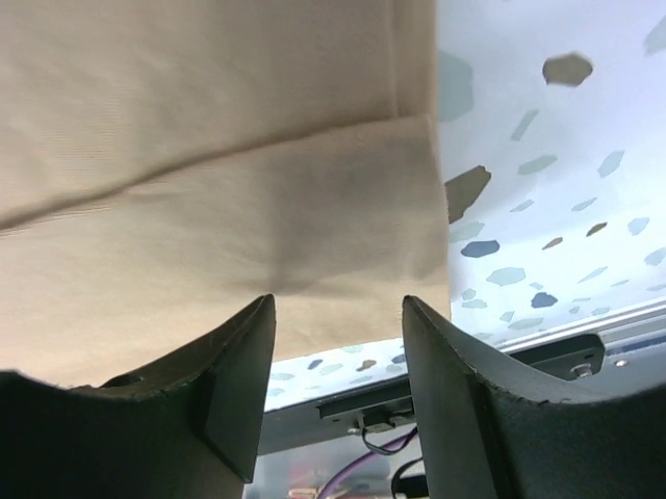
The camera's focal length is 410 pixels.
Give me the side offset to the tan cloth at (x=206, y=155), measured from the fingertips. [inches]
left: 1.3 inches

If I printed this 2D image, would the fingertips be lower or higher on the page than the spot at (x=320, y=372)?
higher

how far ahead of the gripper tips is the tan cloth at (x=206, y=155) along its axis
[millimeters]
7 millimeters

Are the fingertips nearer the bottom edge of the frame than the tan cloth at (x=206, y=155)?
yes

